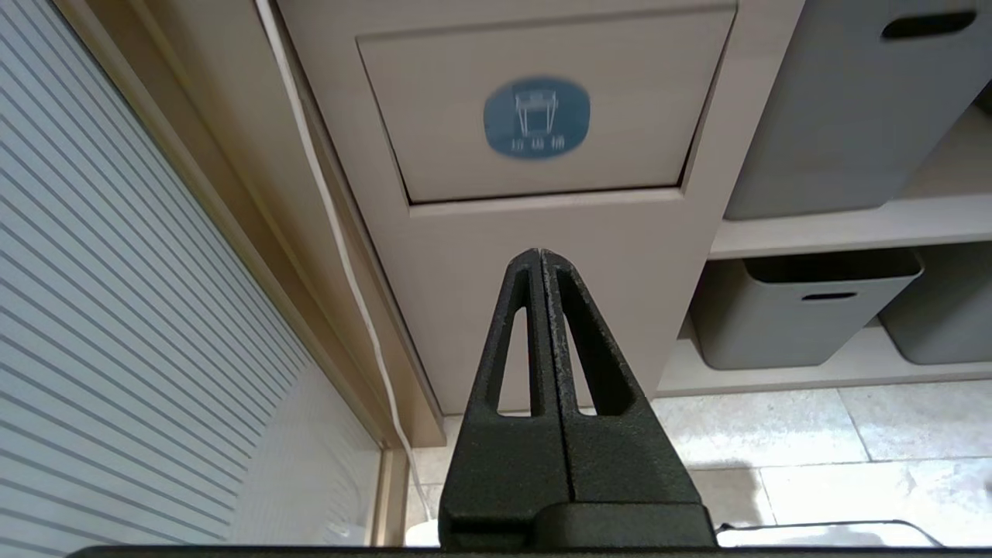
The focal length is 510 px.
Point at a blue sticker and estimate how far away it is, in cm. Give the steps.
Position in the image: (535, 115)
Opposite edges: (483, 117), (589, 117)
Size in pixels = 589 - 483 = 106 px
Real size ~ 10.1 cm
Depth = focal length * real size / size in pixels = 510 * 10.1 / 106 = 48.6 cm
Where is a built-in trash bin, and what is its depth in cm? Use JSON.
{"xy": [780, 308], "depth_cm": 79.5}
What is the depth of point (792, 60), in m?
0.478
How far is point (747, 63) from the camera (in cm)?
42.7
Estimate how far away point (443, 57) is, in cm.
41.9
